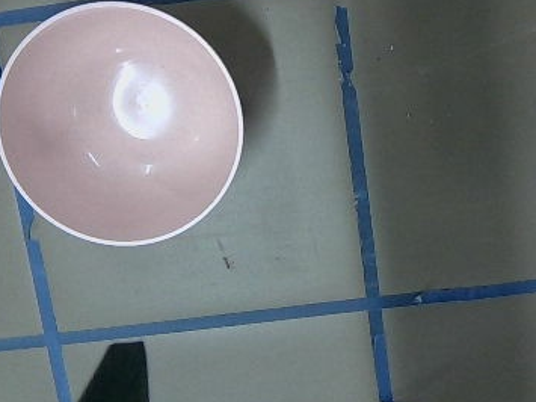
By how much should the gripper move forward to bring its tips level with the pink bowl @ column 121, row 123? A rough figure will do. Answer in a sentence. Projected onto the approach axis, the distance from the fingertips to the pink bowl comes to 13 inches.
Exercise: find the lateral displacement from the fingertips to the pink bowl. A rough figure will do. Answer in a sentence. The left/right displacement of the pink bowl relative to the tool tip is 5 inches to the left.
